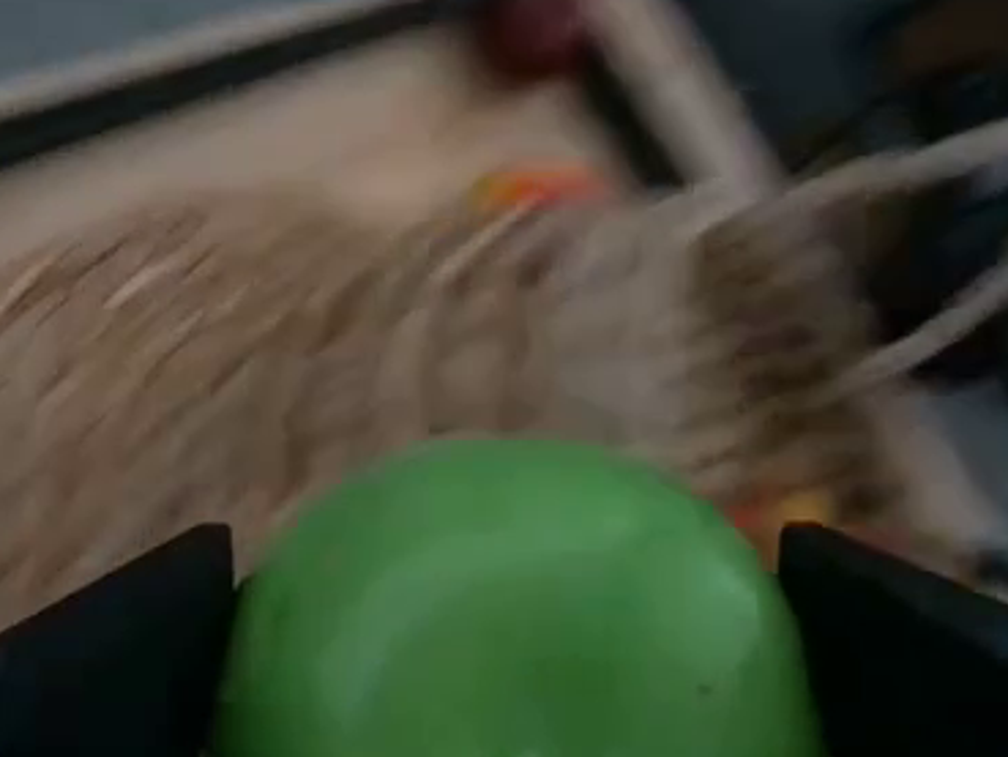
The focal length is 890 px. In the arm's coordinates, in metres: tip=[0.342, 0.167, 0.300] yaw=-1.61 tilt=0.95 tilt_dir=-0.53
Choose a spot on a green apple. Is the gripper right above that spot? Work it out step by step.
Green apple: at (517, 720)
Where the gripper would land: (517, 571)
Error right in the image ≈ -0.013 m
Error up in the image ≈ -0.020 m
Image right, in the arm's axes = (cos(yaw), sin(yaw)) = (cos(-1.61), sin(-1.61)) = (-0.039, -0.999)
Image up, in the arm's axes = (-sin(yaw), cos(yaw)) = (0.999, -0.039)
Move = error right × image right + error up × image up = -0.013 × (-0.039, -0.999) + (-0.020) × (0.999, -0.039) = (-0.019, 0.014) m
Target = tip + move = (0.342, 0.167) + (-0.019, 0.014) = (0.323, 0.181) m
Distance to move = √((-0.019)² + 0.014²) = 0.024 m
Lined up (within 0.02 m)? 0.024 ≥ 0.02, so no
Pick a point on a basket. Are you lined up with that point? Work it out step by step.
Basket: at (239, 340)
Where the gripper would land: (517, 571)
Error right in the image ≈ 0.057 m, after correcting for the viewing angle (in raw pixels, the point is left of the landing spot)
Error up in the image ≈ 0.197 m
Image right, in the arm's axes = (cos(yaw), sin(yaw)) = (cos(-1.61), sin(-1.61)) = (-0.039, -0.999)
Image up, in the arm's axes = (-sin(yaw), cos(yaw)) = (0.999, -0.039)
Move = error right × image right + error up × image up = 0.057 × (-0.039, -0.999) + 0.197 × (0.999, -0.039) = (0.195, -0.065) m
Target = tip + move = (0.342, 0.167) + (0.195, -0.065) = (0.537, 0.102) m
Distance to move = √(0.195² + (-0.065)²) = 0.206 m
Lined up (within 0.02 m)? 0.206 ≥ 0.02, so no
